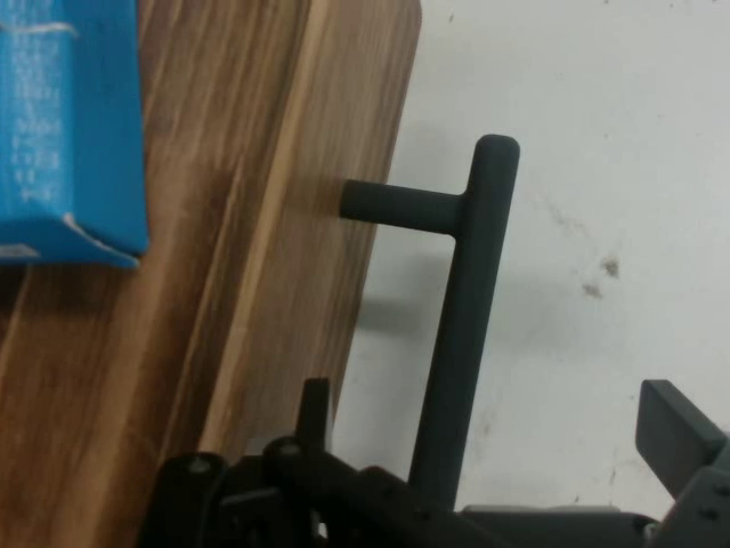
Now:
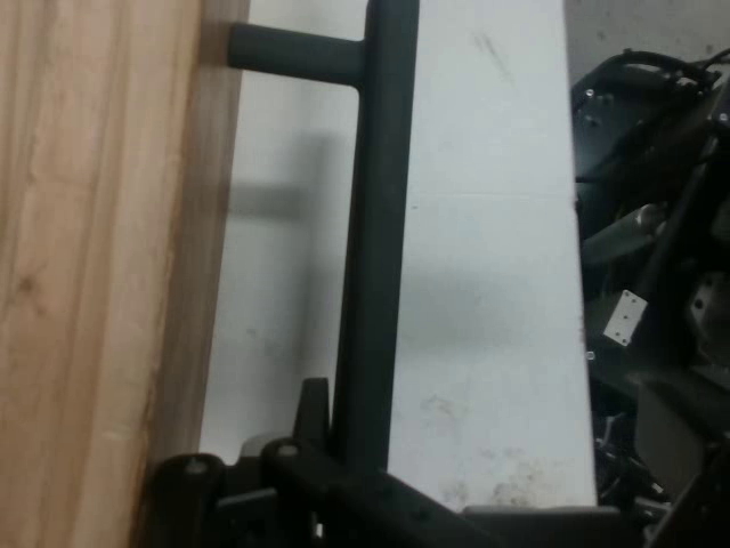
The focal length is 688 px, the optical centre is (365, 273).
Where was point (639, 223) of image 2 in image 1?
out of view
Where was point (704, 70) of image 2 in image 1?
out of view
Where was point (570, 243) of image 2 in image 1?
out of view
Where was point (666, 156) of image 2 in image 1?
out of view
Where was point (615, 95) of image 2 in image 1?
out of view
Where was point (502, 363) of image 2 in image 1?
out of view
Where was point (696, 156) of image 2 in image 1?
out of view
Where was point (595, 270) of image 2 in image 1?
out of view
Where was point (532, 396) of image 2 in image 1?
out of view
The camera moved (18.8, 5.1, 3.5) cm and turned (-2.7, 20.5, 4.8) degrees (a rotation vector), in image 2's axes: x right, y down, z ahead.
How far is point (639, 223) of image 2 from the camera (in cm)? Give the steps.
Same point in image 1: out of view, so can't triangulate
Depth: about 65.3 cm
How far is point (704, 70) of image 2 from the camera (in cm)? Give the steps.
Same point in image 1: out of view, so can't triangulate
Depth: about 76.7 cm
